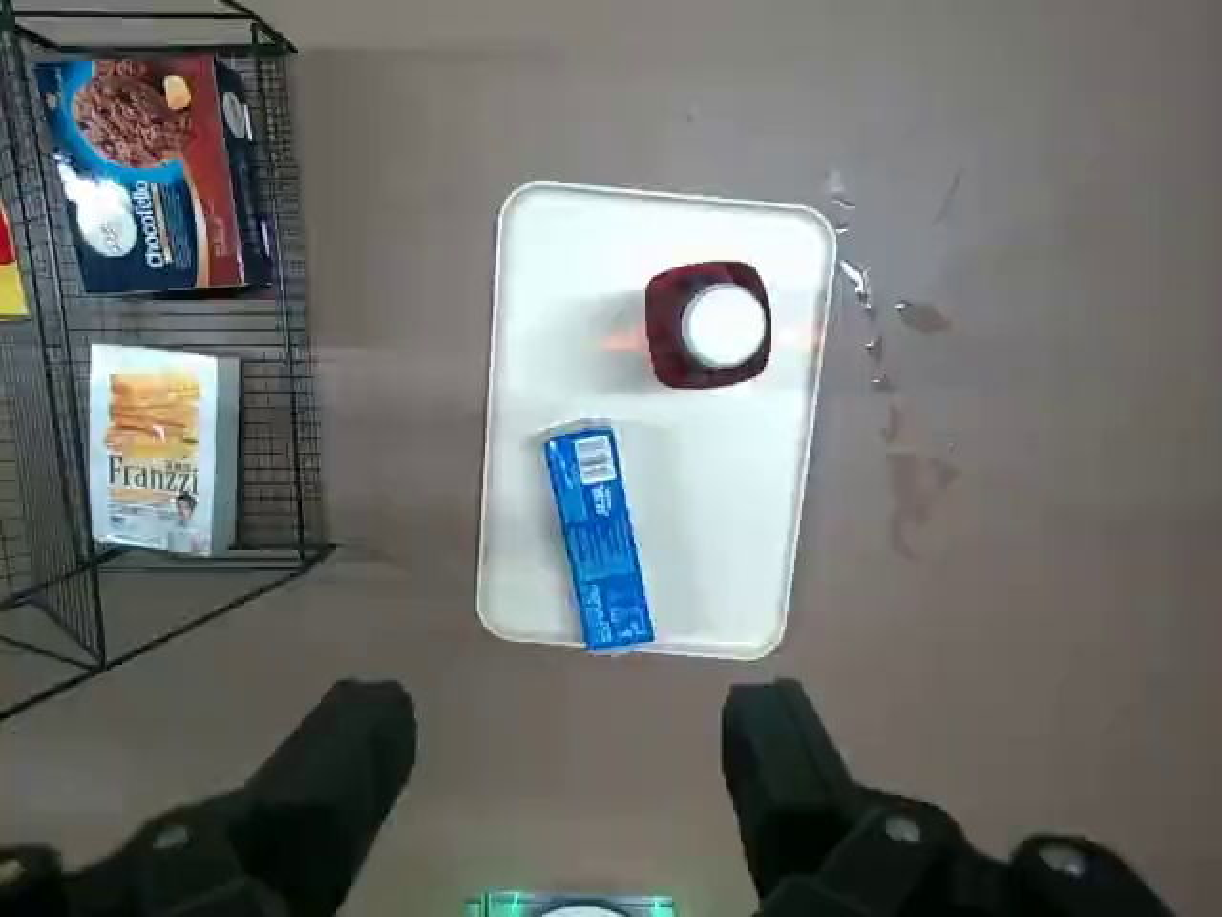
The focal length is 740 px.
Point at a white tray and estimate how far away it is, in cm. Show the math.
Position in the image: (573, 289)
Endpoints: (628, 652), (671, 194)
Size in pixels = sqrt((671 - 628)^2 + (652 - 194)^2) = 460 px
Real size: about 36.1 cm
Depth = focal length * real size / size in pixels = 740 * 36.1 / 460 = 58.1 cm
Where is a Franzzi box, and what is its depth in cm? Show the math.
Position in the image: (157, 449)
Endpoints: (161, 550), (164, 349)
Size in pixels = sqrt((164 - 161)^2 + (550 - 349)^2) = 201 px
Real size: about 15.7 cm
Depth = focal length * real size / size in pixels = 740 * 15.7 / 201 = 57.8 cm
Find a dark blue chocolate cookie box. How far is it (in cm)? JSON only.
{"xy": [157, 172], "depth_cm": 51.0}
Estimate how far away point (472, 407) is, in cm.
60.8
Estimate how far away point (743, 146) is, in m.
0.570
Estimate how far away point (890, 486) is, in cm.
62.0
